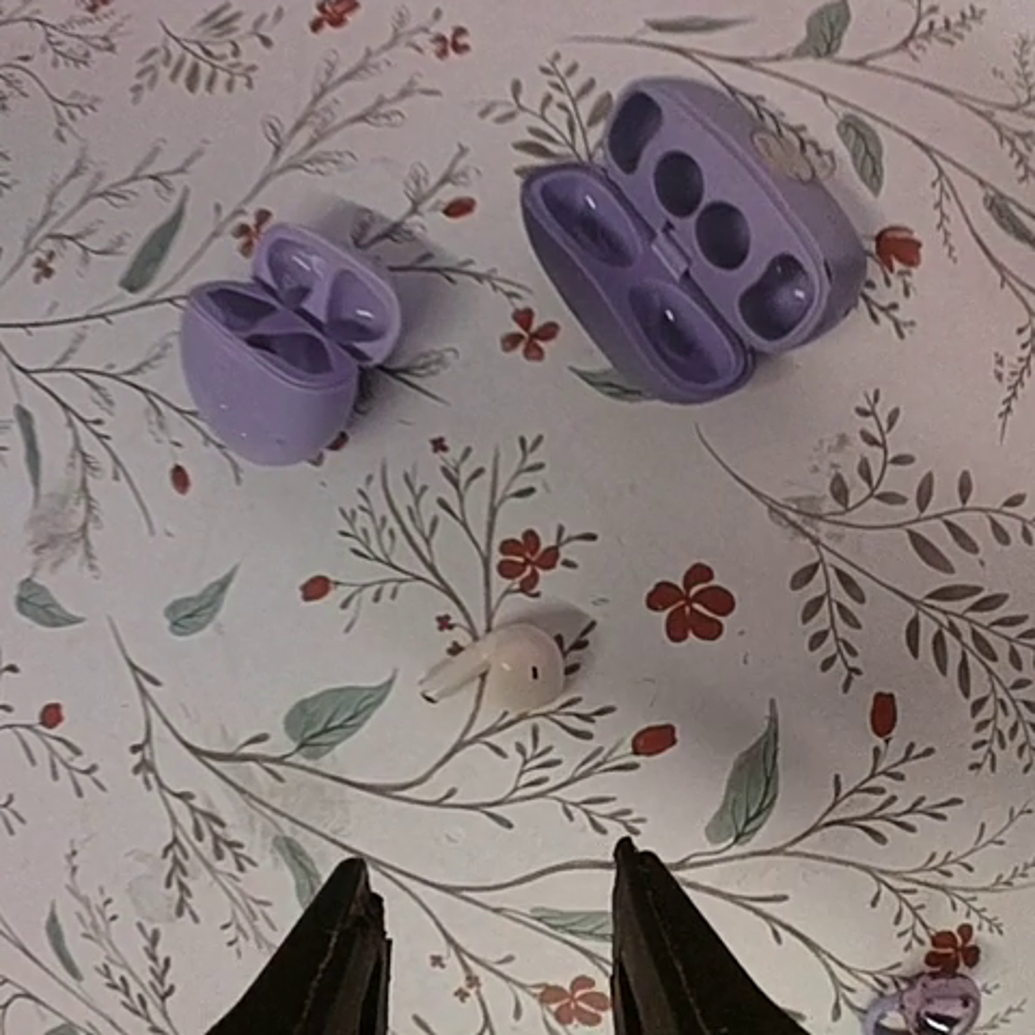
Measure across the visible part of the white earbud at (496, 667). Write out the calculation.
Real size ≈ 2.8 cm
Opposite edges: (434, 667), (563, 667)
Size in the image = 563 − 434 = 129 px
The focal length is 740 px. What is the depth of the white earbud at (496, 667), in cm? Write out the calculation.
Distance = focal length × real size ÷ size in the image = 740 × 2.8 ÷ 129 = 16.1 cm
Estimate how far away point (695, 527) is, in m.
0.15
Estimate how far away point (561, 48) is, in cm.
16.6
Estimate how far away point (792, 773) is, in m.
0.14
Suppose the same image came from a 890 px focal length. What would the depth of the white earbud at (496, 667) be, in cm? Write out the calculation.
Distance = focal length × real size ÷ size in the image = 890 × 2.8 ÷ 129 = 19.3 cm
